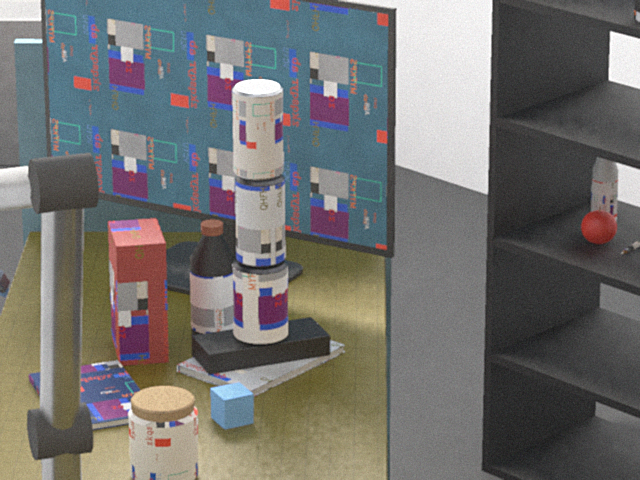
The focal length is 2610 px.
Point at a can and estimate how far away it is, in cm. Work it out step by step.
Position in the image: (260, 304)
Opposite edges: (233, 302), (287, 302)
Size in pixels = 287 - 233 = 54 px
Actual size ≈ 7.3 cm
Depth = focal length × actual size / size in pixels = 2610 × 7.3 / 54 = 352.8 cm
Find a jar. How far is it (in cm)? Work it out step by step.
Position in the image: (163, 434)
Opposite edges: (129, 433), (197, 433)
Size in pixels = 197 - 129 = 68 px
Actual size ≈ 8.3 cm
Depth = focal length × actual size / size in pixels = 2610 × 8.3 / 68 = 318.6 cm
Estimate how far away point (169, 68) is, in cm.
379.4
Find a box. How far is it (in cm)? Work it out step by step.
Position in the image: (138, 291)
Opposite edges: (136, 220), (141, 364)
Size in pixels = √((141 - 136)² + (364 - 220)²) = 144 px
Actual size ≈ 19.9 cm
Depth = focal length × actual size / size in pixels = 2610 × 19.9 / 144 = 360.7 cm
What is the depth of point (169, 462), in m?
3.200
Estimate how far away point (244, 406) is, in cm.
338.3
